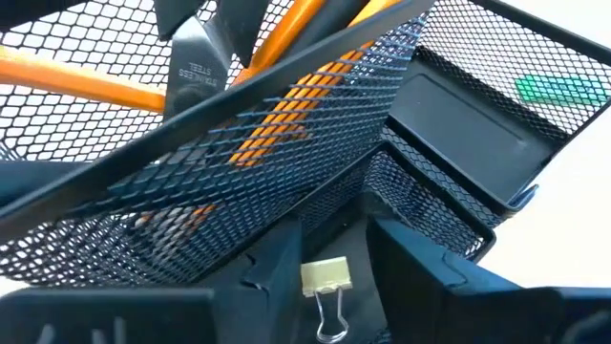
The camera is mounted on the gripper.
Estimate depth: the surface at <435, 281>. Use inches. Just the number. 2.4
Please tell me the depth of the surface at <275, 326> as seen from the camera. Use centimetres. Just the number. 6.4
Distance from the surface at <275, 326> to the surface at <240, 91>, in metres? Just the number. 0.065
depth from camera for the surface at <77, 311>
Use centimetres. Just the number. 3.5
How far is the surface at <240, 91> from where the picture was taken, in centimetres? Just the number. 9.2
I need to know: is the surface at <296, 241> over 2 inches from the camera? yes
